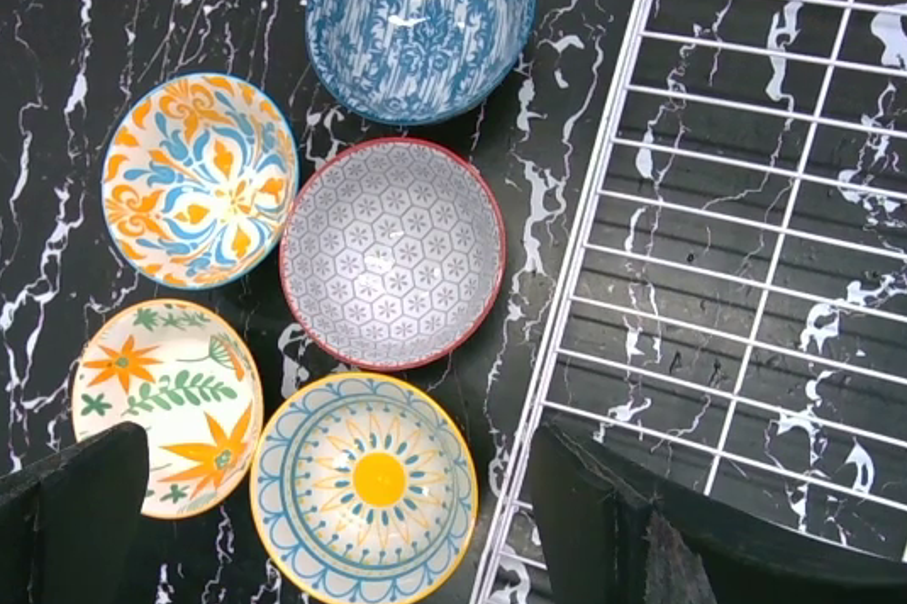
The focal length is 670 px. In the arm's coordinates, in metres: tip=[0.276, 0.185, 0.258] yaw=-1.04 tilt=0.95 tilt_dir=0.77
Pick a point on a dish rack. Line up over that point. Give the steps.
Dish rack: at (729, 287)
Where the gripper would land: (478, 405)
Offset right in the picture ≈ 0.132 m
Offset up in the picture ≈ 0.064 m
Picture right, in the arm's axes = (cos(yaw), sin(yaw)) = (cos(-1.04), sin(-1.04)) = (0.506, -0.862)
Picture up, in the arm's axes = (-sin(yaw), cos(yaw)) = (0.862, 0.506)
Move = offset right × picture right + offset up × picture up = 0.132 × (0.506, -0.862) + 0.064 × (0.862, 0.506) = (0.122, -0.081) m
Target = tip + move = (0.276, 0.185) + (0.122, -0.081) = (0.398, 0.104) m
Length of the move = √(0.122² + (-0.081)²) = 0.146 m
Lined up before moving (within 0.02 m)? 0.146 ≥ 0.02, so no
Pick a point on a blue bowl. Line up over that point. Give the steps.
Blue bowl: at (416, 24)
Where the gripper would land: (478, 405)
Offset right in the picture ≈ -0.033 m
Offset up in the picture ≈ 0.219 m
Picture right, in the arm's axes = (cos(yaw), sin(yaw)) = (cos(-1.04), sin(-1.04)) = (0.506, -0.862)
Picture up, in the arm's axes = (-sin(yaw), cos(yaw)) = (0.862, 0.506)
Move = offset right × picture right + offset up × picture up = -0.033 × (0.506, -0.862) + 0.219 × (0.862, 0.506) = (0.172, 0.139) m
Target = tip + move = (0.276, 0.185) + (0.172, 0.139) = (0.448, 0.324) m
Length of the move = √(0.172² + 0.139²) = 0.221 m
Lined up before moving (within 0.02 m)? 0.221 ≥ 0.02, so no
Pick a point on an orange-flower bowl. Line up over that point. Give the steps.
Orange-flower bowl: at (178, 397)
Where the gripper would land: (478, 405)
Offset right in the picture ≈ -0.186 m
Offset up in the picture ≈ 0.003 m
Picture right, in the arm's axes = (cos(yaw), sin(yaw)) = (cos(-1.04), sin(-1.04)) = (0.506, -0.862)
Picture up, in the arm's axes = (-sin(yaw), cos(yaw)) = (0.862, 0.506)
Move = offset right × picture right + offset up × picture up = -0.186 × (0.506, -0.862) + 0.003 × (0.862, 0.506) = (-0.092, 0.162) m
Target = tip + move = (0.276, 0.185) + (-0.092, 0.162) = (0.184, 0.347) m
Length of the move = √((-0.092)² + 0.162²) = 0.186 m
Lined up before moving (within 0.02 m)? 0.186 ≥ 0.02, so no
